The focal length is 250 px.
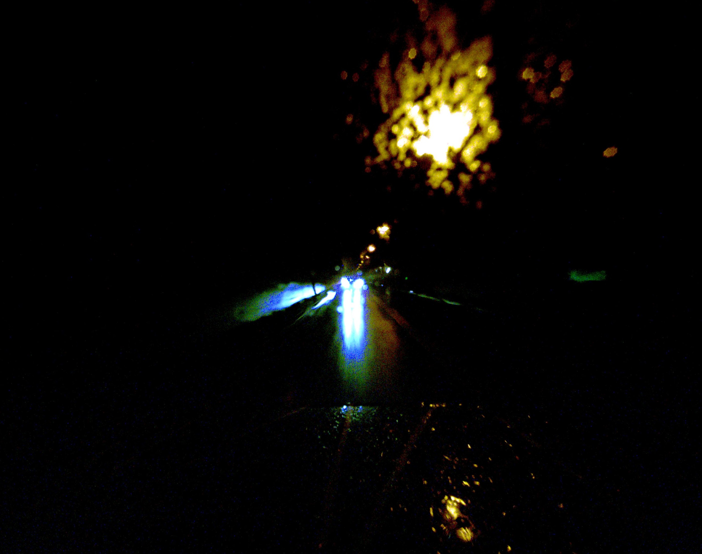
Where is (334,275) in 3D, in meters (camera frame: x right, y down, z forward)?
(-3.33, -0.79, 45.55)

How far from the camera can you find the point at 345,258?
141 ft

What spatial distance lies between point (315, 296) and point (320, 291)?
12.5 ft

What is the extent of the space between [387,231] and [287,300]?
8288 millimetres

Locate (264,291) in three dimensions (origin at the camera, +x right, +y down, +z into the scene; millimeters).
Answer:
(-3459, 474, 9727)

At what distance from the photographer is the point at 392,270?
4379 centimetres

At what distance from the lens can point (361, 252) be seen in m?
33.2

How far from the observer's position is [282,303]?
466 inches

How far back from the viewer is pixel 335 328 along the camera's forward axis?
828 centimetres

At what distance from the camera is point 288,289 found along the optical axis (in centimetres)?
1329

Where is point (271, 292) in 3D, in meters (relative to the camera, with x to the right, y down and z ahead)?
(-3.52, 0.54, 10.72)

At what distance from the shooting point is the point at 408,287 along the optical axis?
31060 millimetres

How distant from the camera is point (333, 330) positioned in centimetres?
810

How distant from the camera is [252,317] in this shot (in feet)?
27.2
